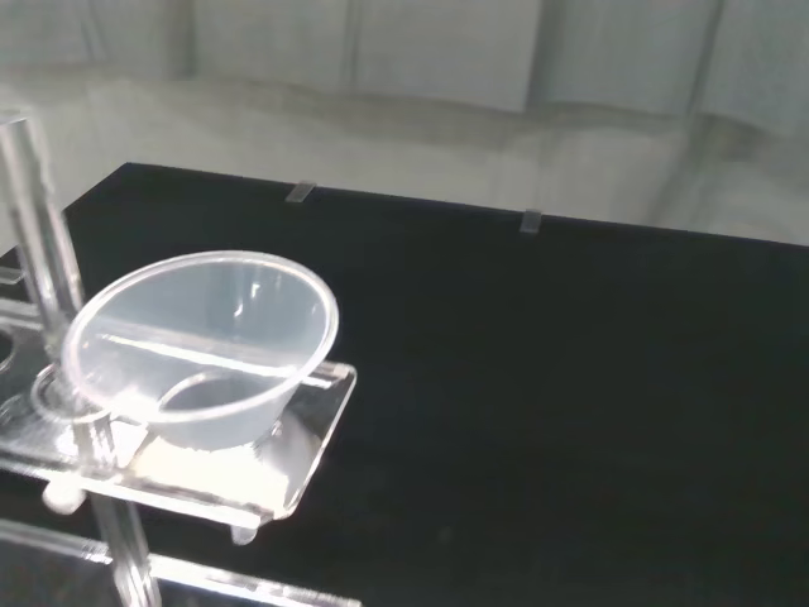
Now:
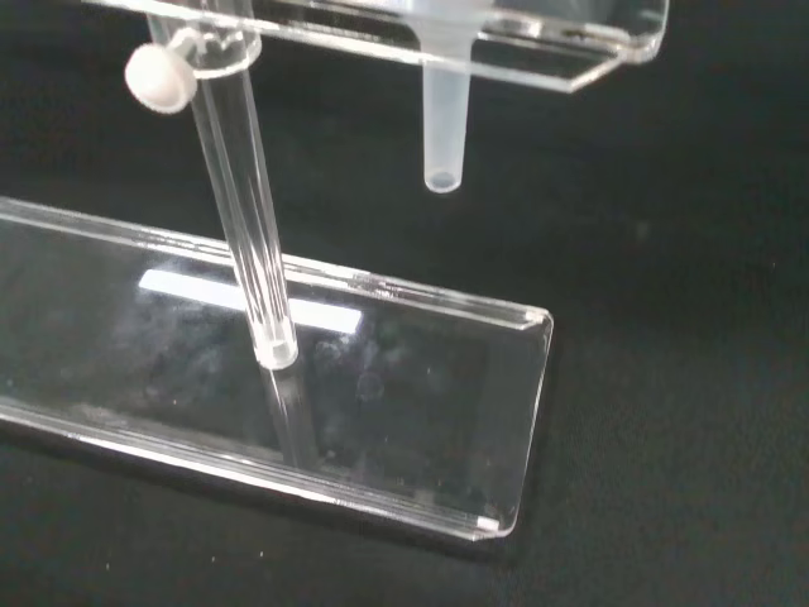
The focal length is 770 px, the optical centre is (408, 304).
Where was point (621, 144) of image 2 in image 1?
[441, 461]
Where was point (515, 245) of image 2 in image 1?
[349, 547]
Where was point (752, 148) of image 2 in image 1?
[536, 465]
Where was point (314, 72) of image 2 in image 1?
hidden
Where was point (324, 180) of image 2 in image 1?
hidden
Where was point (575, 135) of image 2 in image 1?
[408, 454]
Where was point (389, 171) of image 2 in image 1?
hidden
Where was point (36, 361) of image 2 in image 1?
out of view
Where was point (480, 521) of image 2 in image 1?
out of view
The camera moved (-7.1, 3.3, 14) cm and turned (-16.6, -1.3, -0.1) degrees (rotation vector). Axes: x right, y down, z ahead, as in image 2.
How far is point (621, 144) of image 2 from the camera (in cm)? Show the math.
In image 1: (441, 461)
Lens distortion: small
Corrected for the turn = (441, 461) rotated by (16.6, 1.3, 0.1) degrees = (458, 236)
Disparity in x = 458 - 621 = -163 px
Pixels from centre = 458 - 408 = 50 px
Depth = (focal length · move right - pixels from centre · move ahead) / disparity = (770 · (-7.1) - 50 · 14) / (-163) = (-5467 - 700) / (-163) = -6167 / (-163) = 37.8 cm
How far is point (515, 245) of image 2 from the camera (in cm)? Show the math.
In image 1: (349, 547)
Lens distortion: small
Corrected for the turn = (349, 547) rotated by (16.6, 1.3, 0.1) degrees = (369, 316)
Disparity in x = 369 - 515 = -146 px
Pixels from centre = 369 - 408 = -39 px
Depth = (focal length · move right - pixels from centre · move ahead) / disparity = (770 · (-7.1) - (-39) · 14) / (-146) = (-5467 - (-546)) / (-146) = -4921 / (-146) = 33.7 cm
